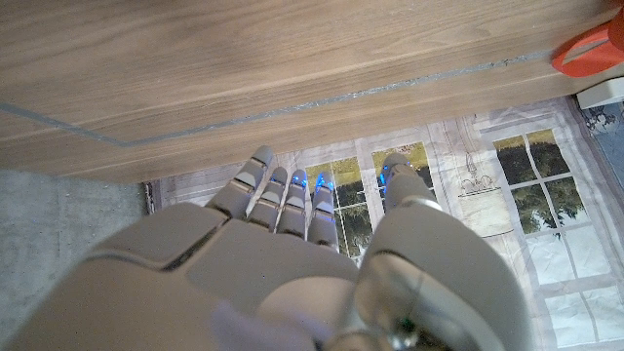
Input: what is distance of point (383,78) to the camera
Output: Maybe 338 mm.
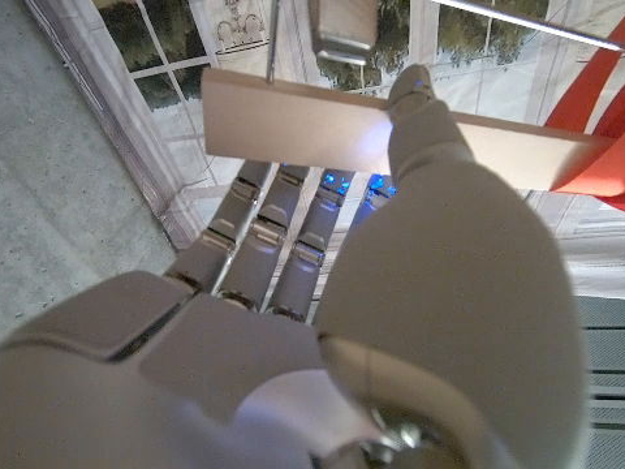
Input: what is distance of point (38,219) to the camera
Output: Maybe 544 mm.
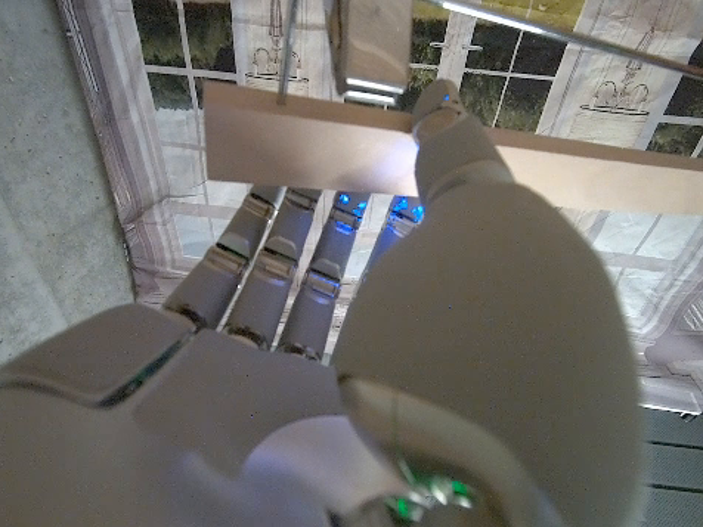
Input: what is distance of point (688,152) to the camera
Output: Maybe 616 mm.
